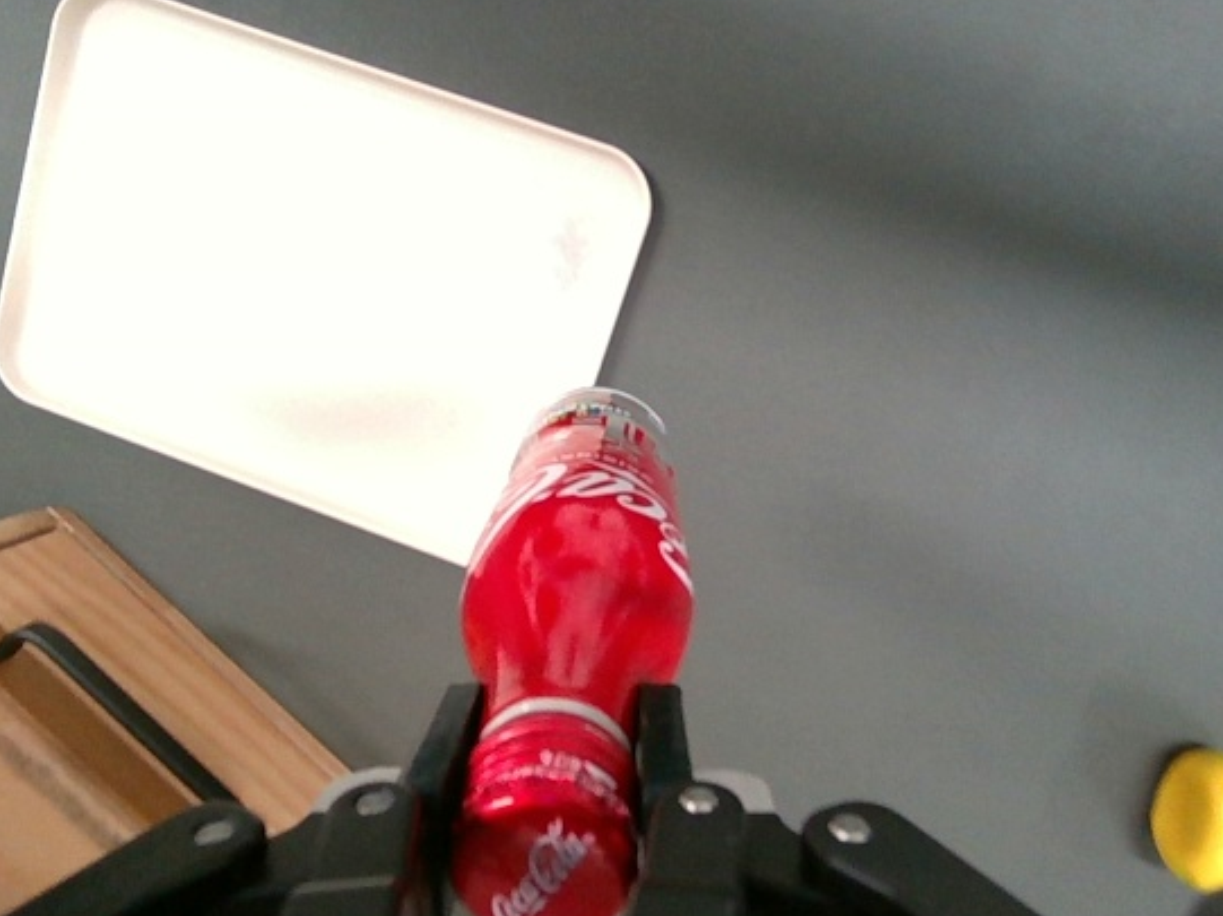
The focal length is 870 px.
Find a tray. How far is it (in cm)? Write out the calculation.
Location: (313, 274)
Endpoints: (22, 184), (595, 375)
Size in pixels = sqrt((595 - 22)**2 + (375 - 184)**2) = 604 px
Actual size ~ 37.6 cm
Distance from the camera = focal length * actual size / size in pixels = 870 * 37.6 / 604 = 54.2 cm
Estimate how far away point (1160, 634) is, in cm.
51.3
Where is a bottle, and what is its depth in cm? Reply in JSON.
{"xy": [579, 586], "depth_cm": 13.9}
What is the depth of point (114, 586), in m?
0.541
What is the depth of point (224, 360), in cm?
54.2
